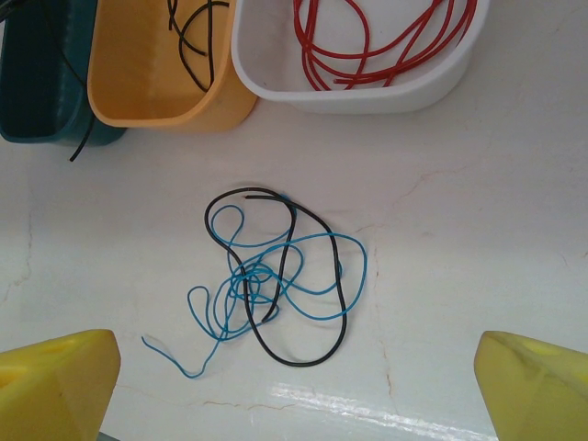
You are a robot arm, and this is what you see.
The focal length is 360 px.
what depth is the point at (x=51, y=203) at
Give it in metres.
0.455 m
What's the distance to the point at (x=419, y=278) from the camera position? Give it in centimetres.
24.8 cm
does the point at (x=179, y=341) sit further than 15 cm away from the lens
Yes
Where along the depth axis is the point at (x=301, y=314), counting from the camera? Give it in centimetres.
28.6 cm
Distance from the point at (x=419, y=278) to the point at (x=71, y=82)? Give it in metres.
0.469 m
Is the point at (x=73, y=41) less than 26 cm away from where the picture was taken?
No
